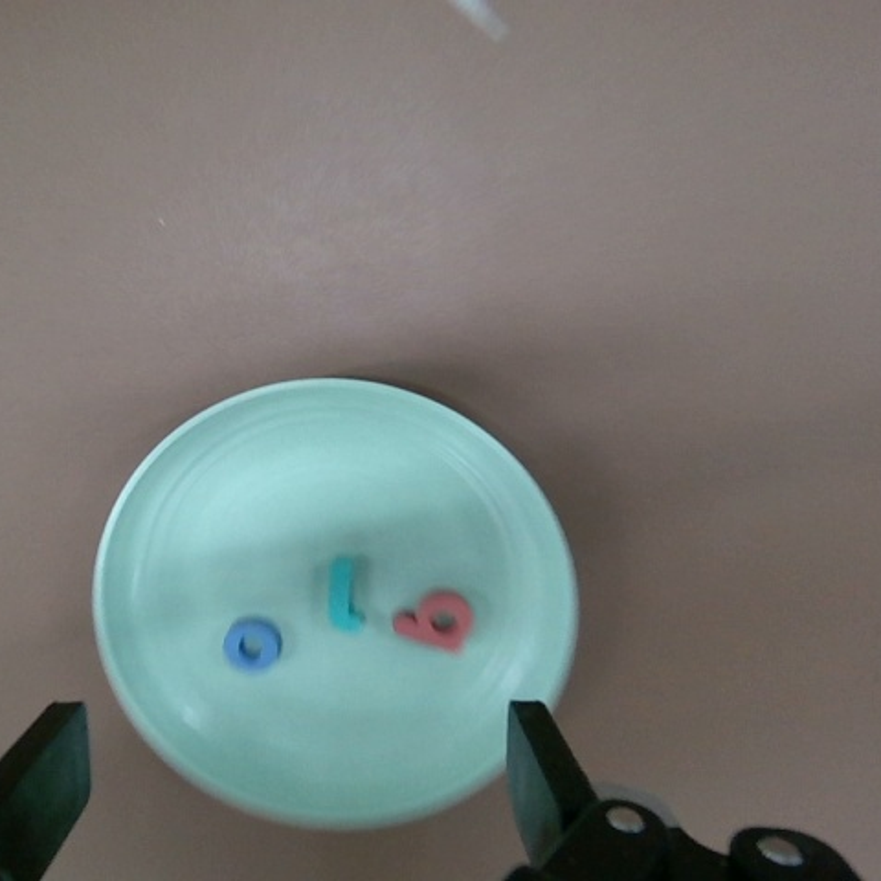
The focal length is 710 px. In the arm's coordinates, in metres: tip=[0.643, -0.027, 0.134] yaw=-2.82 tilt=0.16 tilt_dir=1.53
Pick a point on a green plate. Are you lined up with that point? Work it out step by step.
Green plate: pixel (369, 725)
Where the gripper would land: (339, 514)
Error right in the picture ~ 0.011 m
Error up in the picture ~ -0.099 m
Picture right, in the arm's axes = (cos(yaw), sin(yaw)) = (cos(-2.82), sin(-2.82)) = (-0.949, -0.316)
Picture up, in the arm's axes = (-sin(yaw), cos(yaw)) = (0.316, -0.949)
Move = error right * picture right + error up * picture up = 0.011 * (-0.949, -0.316) + (-0.099) * (0.316, -0.949) = (-0.042, 0.090) m
Goal = tip + move = (0.643, -0.027) + (-0.042, 0.090) = (0.601, 0.063) m
Length of the move = sqrt((-0.042)**2 + 0.090**2) = 0.099 m
Lined up (within 0.02 m)? 0.099 >= 0.02, so no
